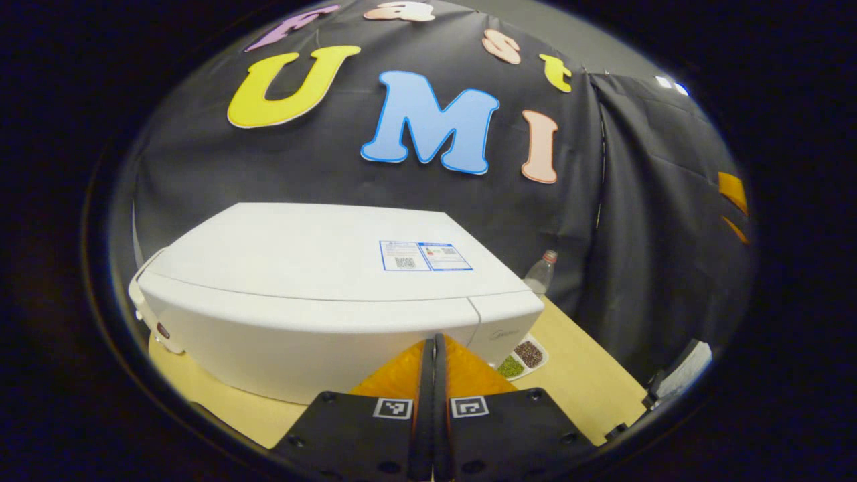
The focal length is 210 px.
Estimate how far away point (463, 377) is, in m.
0.089
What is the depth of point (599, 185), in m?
0.678
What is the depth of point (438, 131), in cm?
50.2
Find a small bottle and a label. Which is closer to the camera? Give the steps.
Small bottle: pixel (539, 275), depth ≈ 44.7 cm
Label: pixel (406, 255), depth ≈ 22.4 cm
Comparison: 22.4 < 44.7
Closer to the camera: label
